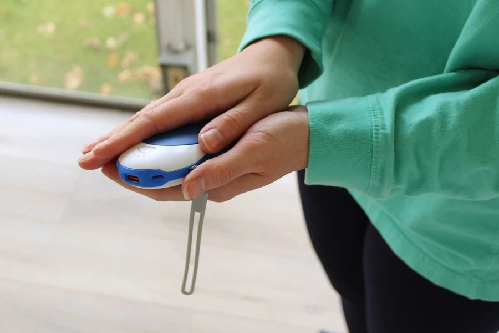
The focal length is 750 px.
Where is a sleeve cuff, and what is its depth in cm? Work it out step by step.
Location: (340, 144)
Edge pixels: (340, 186), (342, 99)
Size in pixels = sqrt((342 - 340)^2 + (186 - 99)^2) = 87 px
True size ≈ 6.5 cm
Distance from the camera = focal length * true size / size in pixels = 750 * 6.5 / 87 = 56.0 cm
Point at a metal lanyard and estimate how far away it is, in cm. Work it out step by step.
Location: (200, 210)
Edge pixels: (186, 294), (202, 194)
Size in pixels = sqrt((202 - 186)^2 + (294 - 194)^2) = 101 px
True size ≈ 8.0 cm
Distance from the camera = focal length * true size / size in pixels = 750 * 8.0 / 101 = 59.4 cm
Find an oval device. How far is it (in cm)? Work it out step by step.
Location: (163, 159)
Edge pixels: (120, 176), (222, 152)
Size in pixels = sqrt((222 - 120)^2 + (176 - 152)^2) = 105 px
True size ≈ 8.1 cm
Distance from the camera = focal length * true size / size in pixels = 750 * 8.1 / 105 = 57.9 cm
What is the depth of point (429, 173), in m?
0.554
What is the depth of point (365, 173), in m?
0.564
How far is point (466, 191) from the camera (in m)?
0.557
